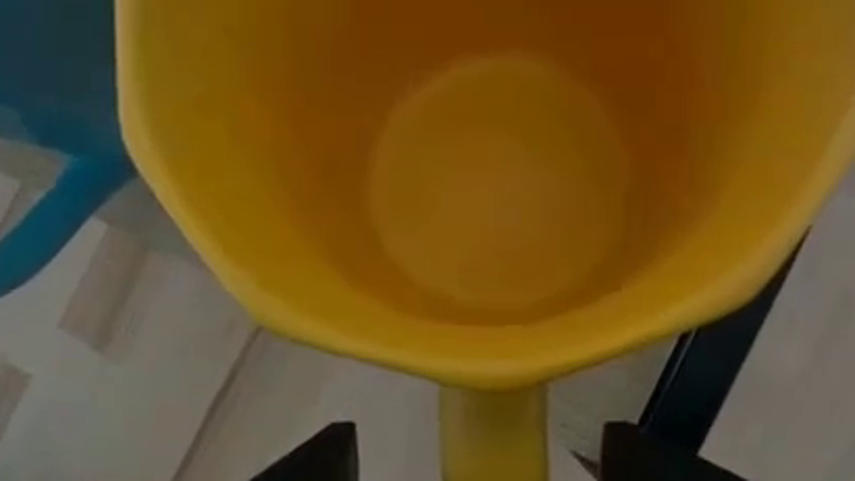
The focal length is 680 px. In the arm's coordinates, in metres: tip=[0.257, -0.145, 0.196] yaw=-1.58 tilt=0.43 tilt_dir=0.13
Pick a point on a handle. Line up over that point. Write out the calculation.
Handle: pixel (494, 419)
Where the gripper would land: (490, 458)
Offset right in the picture ≈ 0.000 m
Offset up in the picture ≈ 0.007 m
Picture right, in the arm's axes = (cos(yaw), sin(yaw)) = (cos(-1.58), sin(-1.58)) = (-0.009, -1.000)
Picture up, in the arm's axes = (-sin(yaw), cos(yaw)) = (1.000, -0.009)
Move = offset right · picture right + offset up · picture up = 0.000 · (-0.009, -1.000) + 0.007 · (1.000, -0.009) = (0.007, 0.000) m
New position = tip + move = (0.257, -0.145) + (0.007, 0.000) = (0.264, -0.145) m
Length of the move = √(0.007² + 0.000²) = 0.007 m
Lined up before moving (within 0.02 m)? 0.007 < 0.02, so yes
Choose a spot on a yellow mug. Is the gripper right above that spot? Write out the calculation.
Yellow mug: pixel (494, 159)
Where the gripper would land: (490, 458)
Offset right in the picture ≈ 0.002 m
Offset up in the picture ≈ 0.064 m
Picture right, in the arm's axes = (cos(yaw), sin(yaw)) = (cos(-1.58), sin(-1.58)) = (-0.009, -1.000)
Picture up, in the arm's axes = (-sin(yaw), cos(yaw)) = (1.000, -0.009)
Move = offset right · picture right + offset up · picture up = 0.002 · (-0.009, -1.000) + 0.064 · (1.000, -0.009) = (0.064, -0.003) m
New position = tip + move = (0.257, -0.145) + (0.064, -0.003) = (0.321, -0.148) m
Length of the move = √(0.064² + (-0.003)²) = 0.064 m
Lined up (within 0.02 m)? 0.064 ≥ 0.02, so no
